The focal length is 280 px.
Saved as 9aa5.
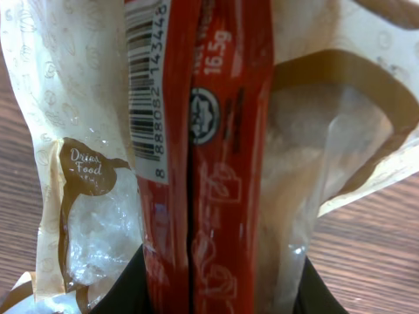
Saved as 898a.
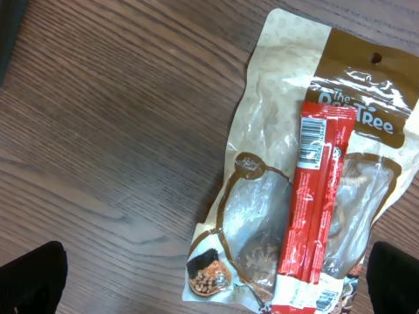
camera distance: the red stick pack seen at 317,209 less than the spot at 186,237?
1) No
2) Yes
2
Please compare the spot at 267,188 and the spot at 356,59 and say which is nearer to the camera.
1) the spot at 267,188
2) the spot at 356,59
2
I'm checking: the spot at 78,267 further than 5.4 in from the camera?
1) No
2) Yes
2
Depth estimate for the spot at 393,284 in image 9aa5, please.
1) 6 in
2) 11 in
1
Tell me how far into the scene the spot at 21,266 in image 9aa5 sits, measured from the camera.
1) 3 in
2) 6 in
2
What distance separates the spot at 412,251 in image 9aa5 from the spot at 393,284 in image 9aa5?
1 in
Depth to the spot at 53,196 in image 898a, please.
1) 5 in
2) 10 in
2
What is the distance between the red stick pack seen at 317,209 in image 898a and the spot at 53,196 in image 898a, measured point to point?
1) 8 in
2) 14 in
1
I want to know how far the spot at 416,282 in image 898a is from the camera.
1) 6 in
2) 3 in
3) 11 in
2
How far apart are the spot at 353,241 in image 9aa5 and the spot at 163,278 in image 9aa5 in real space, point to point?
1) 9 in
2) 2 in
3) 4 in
3
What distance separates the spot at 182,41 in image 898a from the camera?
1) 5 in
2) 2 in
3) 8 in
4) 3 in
3
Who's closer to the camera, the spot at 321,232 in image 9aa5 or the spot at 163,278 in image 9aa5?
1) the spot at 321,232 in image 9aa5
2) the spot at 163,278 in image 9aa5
2
